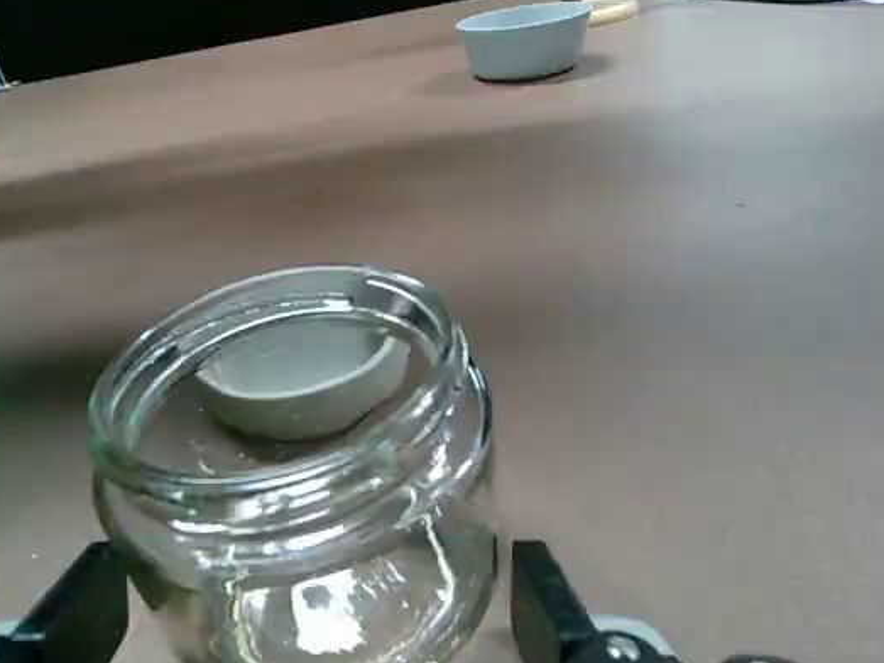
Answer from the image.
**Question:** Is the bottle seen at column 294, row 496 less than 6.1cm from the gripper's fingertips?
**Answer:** yes

